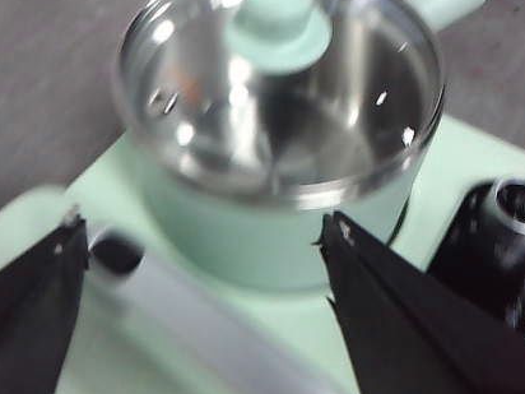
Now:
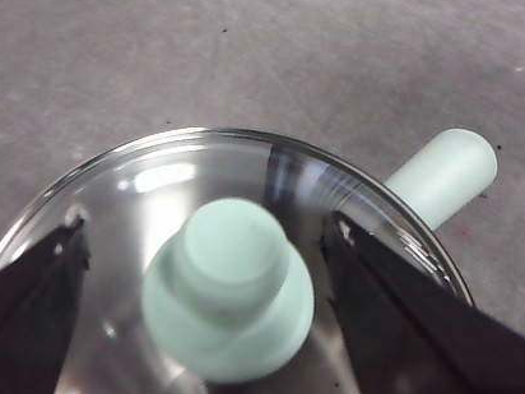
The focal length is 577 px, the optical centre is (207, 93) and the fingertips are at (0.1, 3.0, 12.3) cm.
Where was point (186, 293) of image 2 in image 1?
[252, 24]
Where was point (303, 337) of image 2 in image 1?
[322, 51]
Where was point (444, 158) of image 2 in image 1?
out of view
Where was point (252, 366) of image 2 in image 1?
[290, 61]
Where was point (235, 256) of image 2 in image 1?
out of view
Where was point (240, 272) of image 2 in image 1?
[283, 6]
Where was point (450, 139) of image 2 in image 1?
out of view
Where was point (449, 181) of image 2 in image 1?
[447, 0]
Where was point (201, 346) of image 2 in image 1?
[260, 52]
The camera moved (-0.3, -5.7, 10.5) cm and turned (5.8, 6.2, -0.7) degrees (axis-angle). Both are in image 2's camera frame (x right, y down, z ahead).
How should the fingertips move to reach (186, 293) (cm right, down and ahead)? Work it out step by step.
Same point in image 1: (252, 24)
Lens distortion: small
Without the rotation = (252, 24) rotated by (-5.8, -6.2, 0.7) degrees = (190, 83)
Disparity in y = 83 - 293 = -210 px
Pixels from centre = 83 - 93 = -10 px
Depth = (focal length · move down - pixels from centre · move ahead) / disparity = (577 · (-5.7) - (-10) · 10.5) / (-210) = (-3288.9 - (-105)) / (-210) = -3183.9 / (-210) = 15.2 cm
Right of the camera = (x - centre x) · depth / focal length = (186 - 207) · 15.2 / 577 = -0.6 cm
Down from the camera = (y - centre y) · depth / focal length = (293 - 93) · 15.2 / 577 = 5.3 cm
From the fingertips = (right, down, depth) - fingertips = (-0.6, 5.3, 15.2) - (0.1, 3.0, 12.3) = (-0.7, 2.3, 2.9) cm
Would the fingertips close on that exact spot? no
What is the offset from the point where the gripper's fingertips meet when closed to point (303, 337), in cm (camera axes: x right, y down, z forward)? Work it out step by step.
Same point in image 1: (322, 51)
Lens distortion: small
Without the rotation = (322, 51) rotated by (-5.8, -6.2, 0.7) degrees = (258, 111)
Disparity in y = 111 - 337 = -226 px
Pixels from centre = 111 - 93 = 18 px
Depth = (focal length · move down - pixels from centre · move ahead) / disparity = (577 · (-5.7) - 18 · 10.5) / (-226) = (-3288.9 - 189) / (-226) = -3477.9 / (-226) = 15.4 cm
Right of the camera = (x - centre x) · depth / focal length = (303 - 207) · 15.4 / 577 = 2.6 cm
Down from the camera = (y - centre y) · depth / focal length = (337 - 93) · 15.4 / 577 = 6.5 cm
From the fingertips = (right, down, depth) - fingertips = (2.6, 6.5, 15.4) - (0.1, 3.0, 12.3) = (2.5, 3.5, 3.1) cm
Would the fingertips close on that exact spot? no
